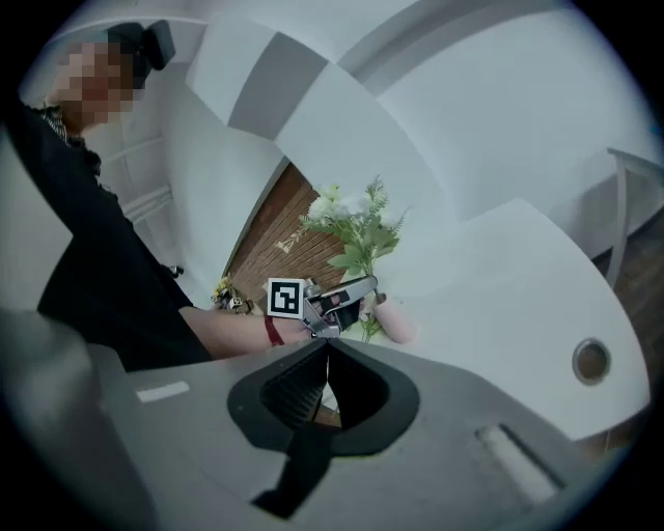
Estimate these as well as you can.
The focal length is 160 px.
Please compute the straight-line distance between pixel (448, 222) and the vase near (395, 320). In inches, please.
Around 17.9 inches, point to point.
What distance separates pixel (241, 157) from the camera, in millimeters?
It's roughly 755 millimeters from the lens.
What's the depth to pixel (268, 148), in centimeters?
Roughly 66.6 centimeters from the viewpoint.
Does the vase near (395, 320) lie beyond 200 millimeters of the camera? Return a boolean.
True
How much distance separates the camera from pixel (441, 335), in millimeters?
253 millimeters from the camera.
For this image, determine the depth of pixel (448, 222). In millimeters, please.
It's 490 millimeters away.
